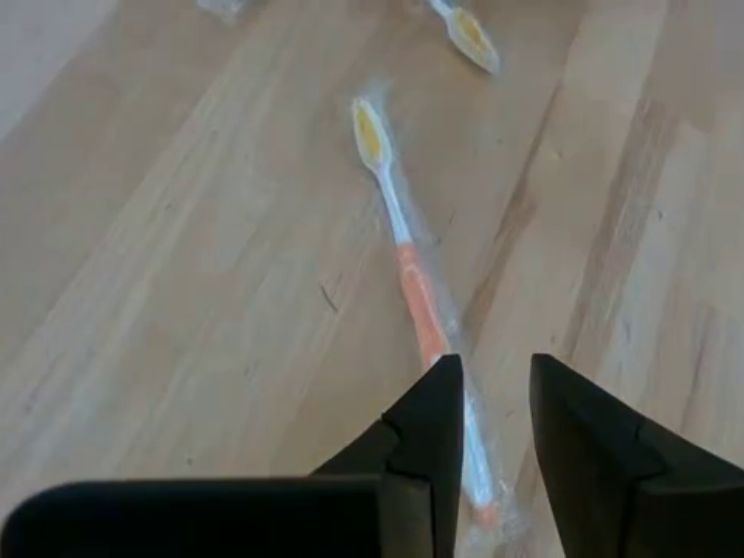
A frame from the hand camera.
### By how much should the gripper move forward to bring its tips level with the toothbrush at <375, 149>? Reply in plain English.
Counting only the direction the gripper points, the toothbrush at <375, 149> is ahead of the jaw tips by 13.4 cm.

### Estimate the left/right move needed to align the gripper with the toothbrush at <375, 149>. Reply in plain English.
The lateral shift required before the jaws line up with the toothbrush at <375, 149> is 4.3 cm left.

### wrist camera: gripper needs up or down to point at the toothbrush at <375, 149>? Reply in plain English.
Pointing the TCP at the toothbrush at <375, 149> means moving it in the image up.

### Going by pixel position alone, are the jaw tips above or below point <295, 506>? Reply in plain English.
In the image, the jaw tips are above point <295, 506>.

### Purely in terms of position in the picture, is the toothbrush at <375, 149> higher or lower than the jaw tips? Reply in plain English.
The toothbrush at <375, 149> is higher in the picture.

